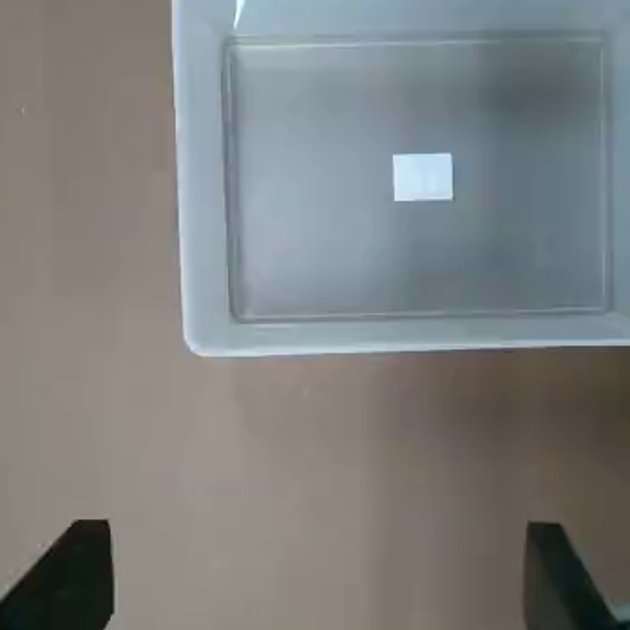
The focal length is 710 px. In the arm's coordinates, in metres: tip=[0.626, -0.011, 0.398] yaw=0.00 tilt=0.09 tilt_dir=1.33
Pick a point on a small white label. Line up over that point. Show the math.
Small white label: at (422, 176)
Where the gripper would land: (347, 350)
Error right in the picture ~ 0.059 m
Error up in the picture ~ 0.136 m
Picture right, in the arm's axes = (cos(yaw), sin(yaw)) = (cos(0.00), sin(0.00)) = (1.000, 0.000)
Picture up, in the arm's axes = (-sin(yaw), cos(yaw)) = (0.000, 1.000)
Move = error right * picture right + error up * picture up = 0.059 * (1.000, 0.000) + 0.136 * (0.000, 1.000) = (0.059, 0.136) m
New position = tip + move = (0.626, -0.011) + (0.059, 0.136) = (0.685, 0.125) m
Distance to move = sqrt(0.059**2 + 0.136**2) = 0.148 m
Lined up already (within 0.02 m)? 0.148 >= 0.02, so no
